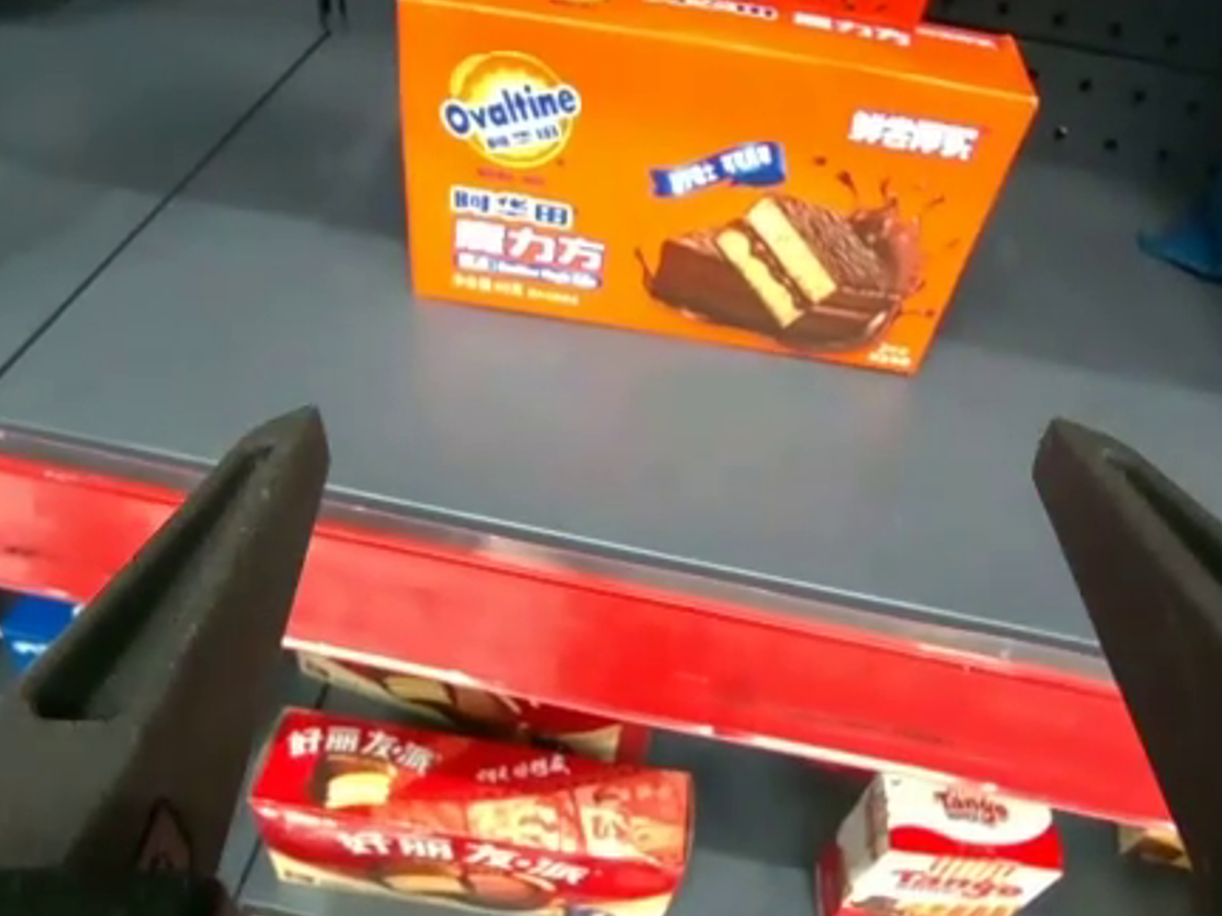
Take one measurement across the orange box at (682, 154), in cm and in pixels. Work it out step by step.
Actual size ≈ 17.4 cm
Edges: (400, 109), (990, 204)
Apparent size = √((990 - 400)² + (204 - 109)²) = 598 px
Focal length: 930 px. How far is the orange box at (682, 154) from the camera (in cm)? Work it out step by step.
Distance = focal length · actual size / apparent size = 930 · 17.4 / 598 = 27.1 cm
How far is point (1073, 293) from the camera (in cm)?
37.2
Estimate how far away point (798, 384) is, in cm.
30.9
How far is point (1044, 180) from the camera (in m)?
0.435
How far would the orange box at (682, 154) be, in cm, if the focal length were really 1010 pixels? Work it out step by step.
Distance = focal length · actual size / apparent size = 1010 · 17.4 / 598 = 29.4 cm
